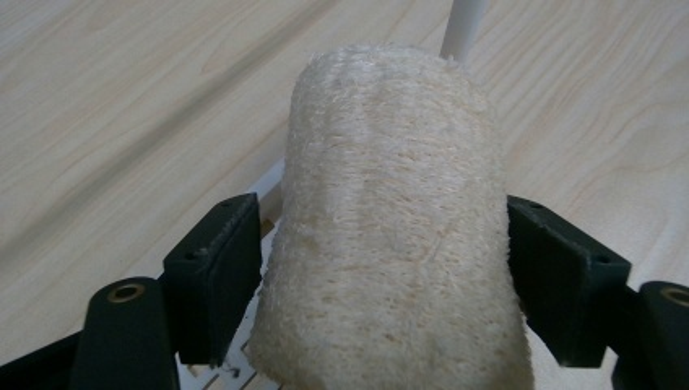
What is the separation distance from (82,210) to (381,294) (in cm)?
13.8

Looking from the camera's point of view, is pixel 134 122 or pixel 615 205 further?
pixel 134 122

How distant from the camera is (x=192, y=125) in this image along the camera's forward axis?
0.155 meters

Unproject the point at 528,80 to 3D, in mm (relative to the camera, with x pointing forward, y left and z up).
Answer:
(156, -82, 51)

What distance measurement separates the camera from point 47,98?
16.4 cm

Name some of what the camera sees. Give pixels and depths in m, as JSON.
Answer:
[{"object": "pale loofah sponge", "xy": [390, 236], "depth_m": 0.067}]

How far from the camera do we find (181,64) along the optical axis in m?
0.168

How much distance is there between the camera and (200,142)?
152 millimetres

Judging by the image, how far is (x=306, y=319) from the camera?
2.53 inches

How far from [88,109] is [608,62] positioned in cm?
23.7

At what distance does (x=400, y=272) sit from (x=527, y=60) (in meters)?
0.141

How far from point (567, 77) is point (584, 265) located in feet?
0.410

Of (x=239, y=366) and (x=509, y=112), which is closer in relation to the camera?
(x=239, y=366)

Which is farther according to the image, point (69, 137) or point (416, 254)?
point (69, 137)

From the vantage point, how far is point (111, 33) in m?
0.178

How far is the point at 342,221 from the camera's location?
68mm

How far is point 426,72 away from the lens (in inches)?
3.13

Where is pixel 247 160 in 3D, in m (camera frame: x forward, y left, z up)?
(0.147, 0.040, 0.015)
